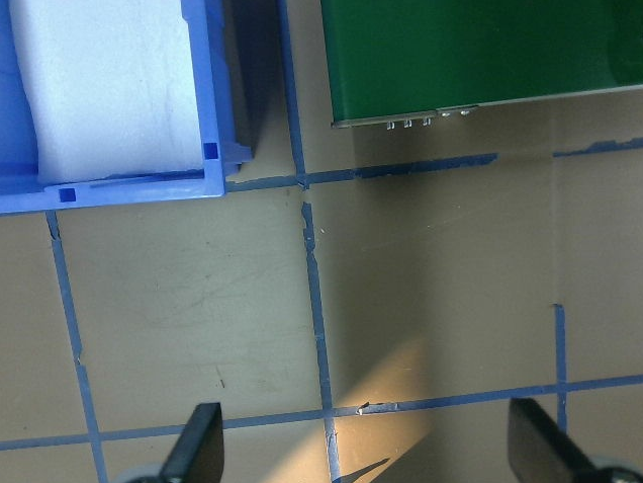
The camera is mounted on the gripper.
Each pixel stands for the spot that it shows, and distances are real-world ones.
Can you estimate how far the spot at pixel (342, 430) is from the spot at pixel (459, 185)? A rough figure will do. about 0.28 m
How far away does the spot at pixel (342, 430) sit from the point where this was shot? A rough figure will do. about 0.49 m
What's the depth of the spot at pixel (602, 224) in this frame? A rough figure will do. about 0.45 m
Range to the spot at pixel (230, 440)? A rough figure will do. about 0.49 m
